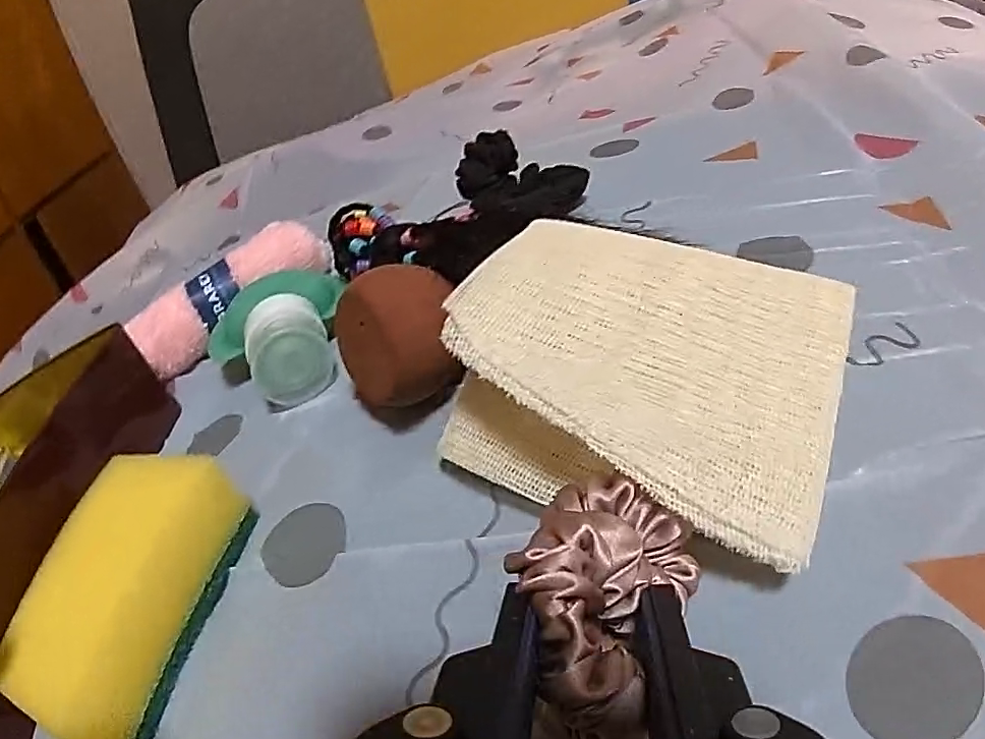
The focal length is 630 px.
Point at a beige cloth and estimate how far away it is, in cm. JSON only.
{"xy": [689, 367], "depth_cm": 15.3}
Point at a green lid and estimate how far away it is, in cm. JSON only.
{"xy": [322, 289], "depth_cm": 25.9}
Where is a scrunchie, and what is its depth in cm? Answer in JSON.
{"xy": [603, 543], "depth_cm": 12.7}
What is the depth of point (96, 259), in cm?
107.2
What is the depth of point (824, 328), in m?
0.16
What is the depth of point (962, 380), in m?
0.16
